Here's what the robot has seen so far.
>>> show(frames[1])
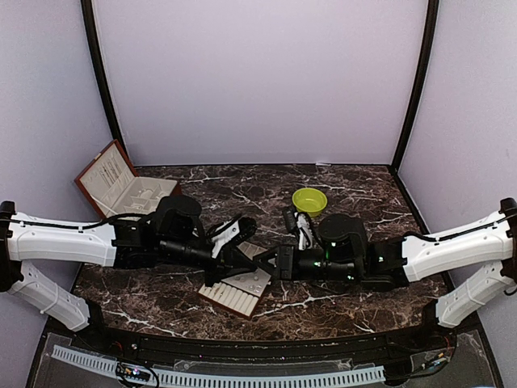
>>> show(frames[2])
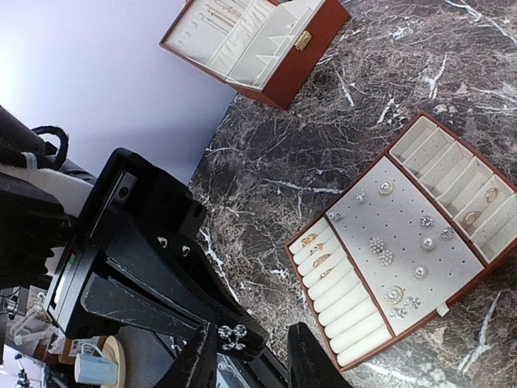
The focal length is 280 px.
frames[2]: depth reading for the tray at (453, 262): 0.168 m.
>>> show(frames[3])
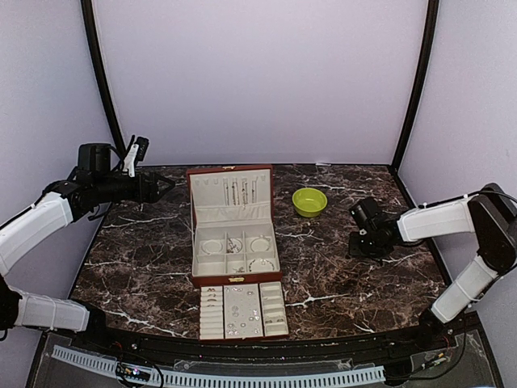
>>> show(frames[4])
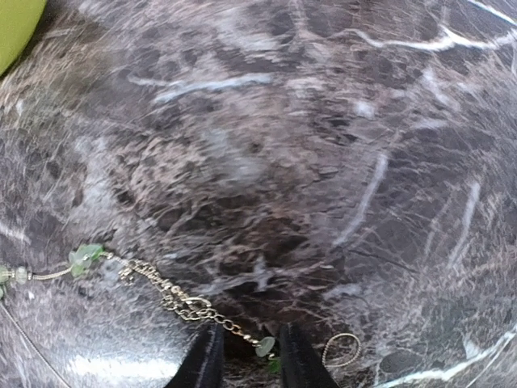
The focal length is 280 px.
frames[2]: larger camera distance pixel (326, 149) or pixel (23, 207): Pixel (326, 149).
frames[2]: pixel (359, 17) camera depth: 0.393 m.
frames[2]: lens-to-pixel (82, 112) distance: 0.517 m.
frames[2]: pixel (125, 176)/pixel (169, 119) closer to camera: Pixel (125, 176).
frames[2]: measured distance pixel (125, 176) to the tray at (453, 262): 0.228 m.
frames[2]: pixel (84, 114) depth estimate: 0.521 m.
